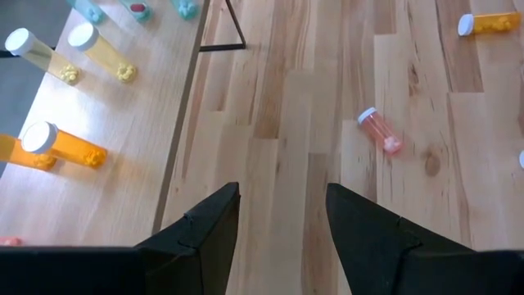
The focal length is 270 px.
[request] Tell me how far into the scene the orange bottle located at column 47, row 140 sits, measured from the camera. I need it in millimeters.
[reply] 202 millimeters
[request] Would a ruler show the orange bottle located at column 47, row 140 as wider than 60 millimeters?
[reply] No
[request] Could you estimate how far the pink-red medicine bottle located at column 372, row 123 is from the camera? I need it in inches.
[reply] 13.9 inches
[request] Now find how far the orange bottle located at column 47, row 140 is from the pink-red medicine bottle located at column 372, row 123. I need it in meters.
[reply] 0.346 meters
